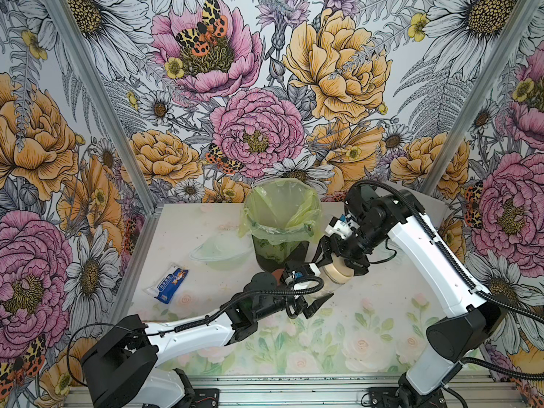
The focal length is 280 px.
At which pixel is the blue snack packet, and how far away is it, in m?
(165, 287), 0.948 m
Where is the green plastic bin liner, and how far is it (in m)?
(277, 211), 0.934 m
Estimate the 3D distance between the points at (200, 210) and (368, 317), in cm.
79.4
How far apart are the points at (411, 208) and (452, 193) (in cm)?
70.5
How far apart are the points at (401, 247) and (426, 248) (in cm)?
4.8
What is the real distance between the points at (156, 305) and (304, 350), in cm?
50.4
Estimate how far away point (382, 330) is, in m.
0.887
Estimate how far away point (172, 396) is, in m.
0.611
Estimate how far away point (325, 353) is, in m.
0.841
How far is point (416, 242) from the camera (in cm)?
49.2
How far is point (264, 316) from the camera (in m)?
0.650
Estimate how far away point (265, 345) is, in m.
0.856
